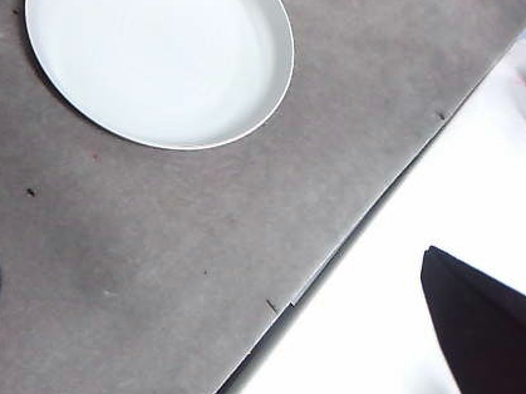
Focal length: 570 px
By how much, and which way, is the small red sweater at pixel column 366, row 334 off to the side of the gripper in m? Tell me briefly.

There isn't a small red sweater in this view.

What distance along the pointing axis separates the jaws from the plate at pixel column 160, row 28 in m? Tell me briefly.

0.294 meters in the pointing direction.

